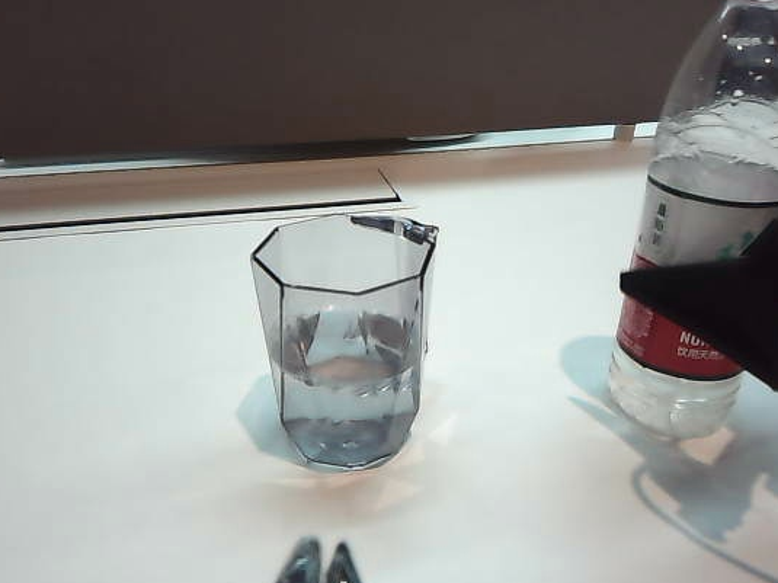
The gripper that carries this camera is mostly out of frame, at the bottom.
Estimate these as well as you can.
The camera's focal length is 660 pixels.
- If the hand keeps moving straight where it points, how far until the fingertips are level with the bottle in cm? Roughly is fine.
= 21
- Tell me whether the bottle sits left of the fingers.
= Nope
- up or down in the cam view to aim at the bottle
= up
